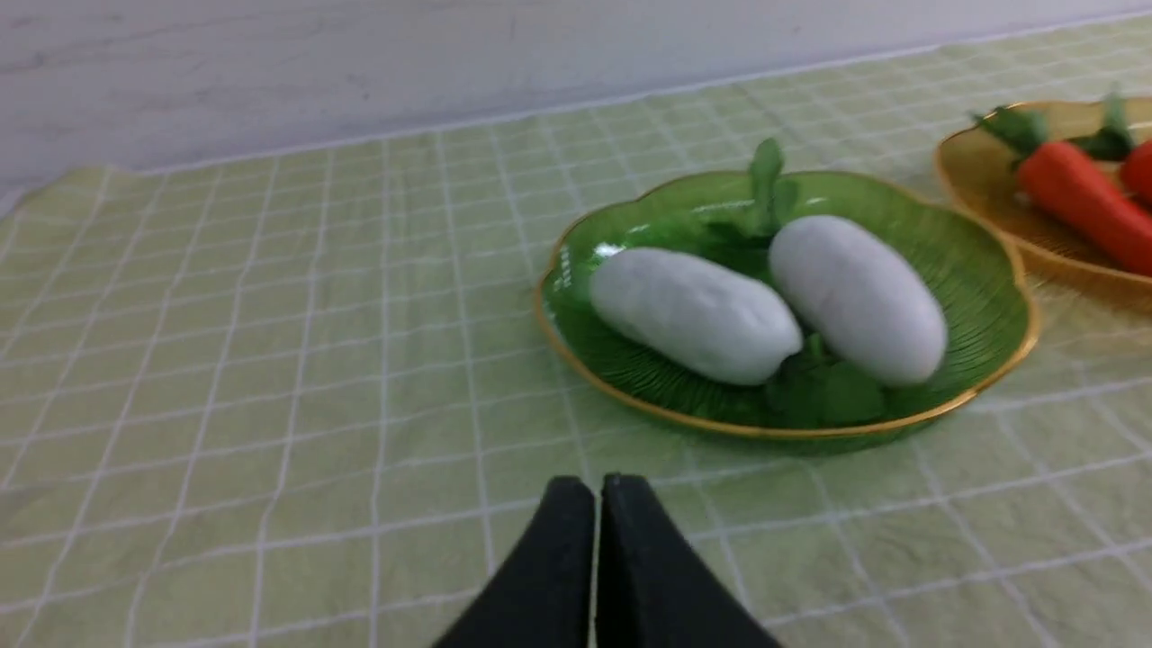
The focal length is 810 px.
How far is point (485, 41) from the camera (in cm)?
72.3
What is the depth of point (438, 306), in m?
0.505
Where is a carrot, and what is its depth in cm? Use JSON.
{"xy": [1079, 197], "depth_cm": 47.9}
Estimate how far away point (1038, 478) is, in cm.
34.7
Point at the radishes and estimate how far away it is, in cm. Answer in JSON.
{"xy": [692, 315], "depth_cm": 39.4}
